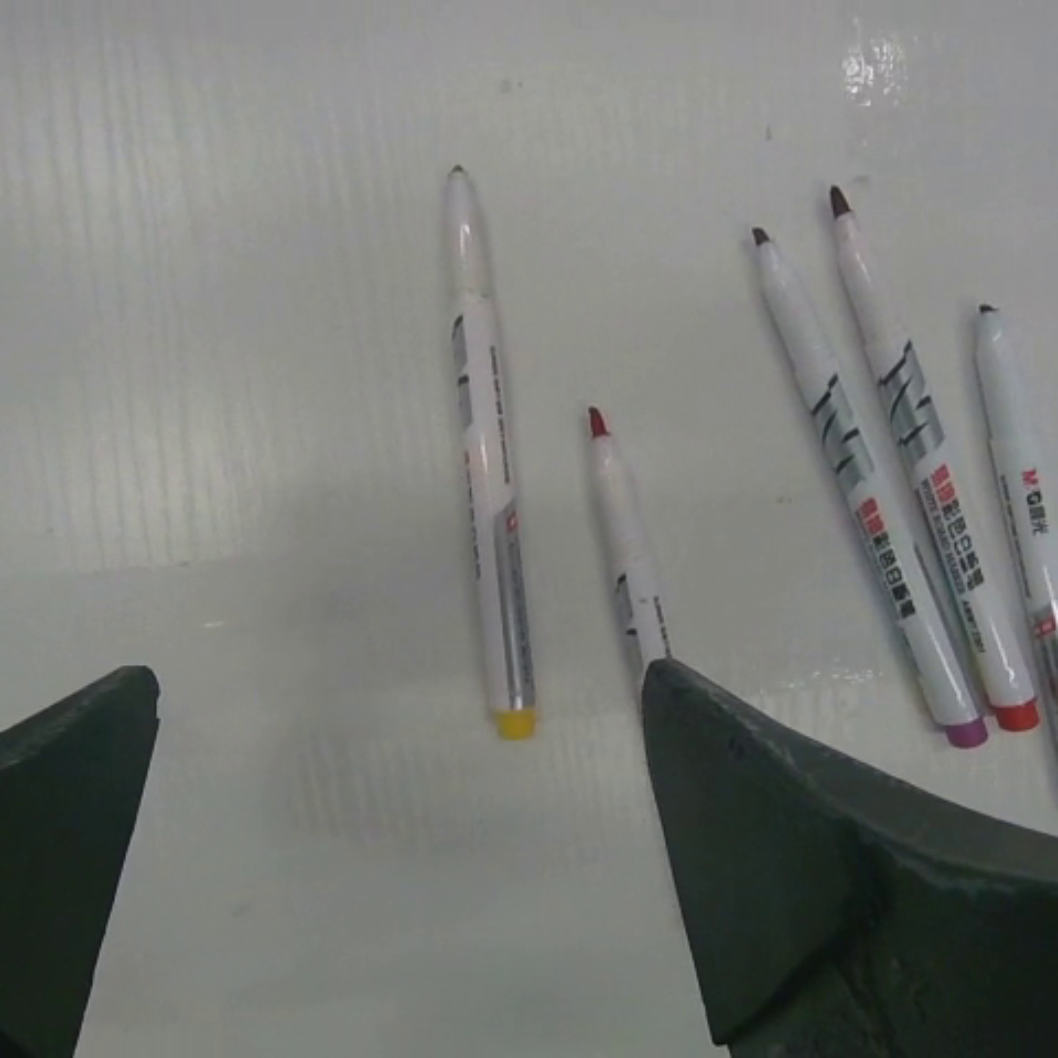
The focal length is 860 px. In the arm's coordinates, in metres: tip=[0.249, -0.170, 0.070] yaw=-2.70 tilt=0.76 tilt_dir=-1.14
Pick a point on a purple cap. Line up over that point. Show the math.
Purple cap: pixel (966, 737)
Spot straight below the gripper: (403, 625)
Error right in the picture ≈ 0.133 m
Error up in the picture ≈ -0.025 m
Picture right, in the arm's axes = (cos(yaw), sin(yaw)) = (cos(-2.70), sin(-2.70)) = (-0.904, -0.427)
Picture up, in the arm's axes = (-sin(yaw), cos(yaw)) = (0.427, -0.904)
Move = error right × picture right + error up × picture up = 0.133 × (-0.904, -0.427) + (-0.025) × (0.427, -0.904) = (-0.131, -0.034) m
Goal = tip + move = (0.249, -0.170) + (-0.131, -0.034) = (0.118, -0.204) m
Length of the move = √((-0.131)² + (-0.034)²) = 0.135 m
Already lined up (within 0.02 m)? 0.135 ≥ 0.02, so no
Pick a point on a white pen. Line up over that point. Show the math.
White pen: pixel (887, 538)
Spot straight below the gripper: (403, 625)
Error right in the picture ≈ 0.110 m
Error up in the picture ≈ 0.022 m
Picture right, in the arm's axes = (cos(yaw), sin(yaw)) = (cos(-2.70), sin(-2.70)) = (-0.904, -0.427)
Picture up, in the arm's axes = (-sin(yaw), cos(yaw)) = (0.427, -0.904)
Move = error right × picture right + error up × picture up = 0.110 × (-0.904, -0.427) + 0.022 × (0.427, -0.904) = (-0.090, -0.067) m
Goal = tip + move = (0.249, -0.170) + (-0.090, -0.067) = (0.159, -0.237) m
Length of the move = √((-0.090)² + (-0.067)²) = 0.112 m
Already lined up (within 0.02 m)? 0.112 ≥ 0.02, so no
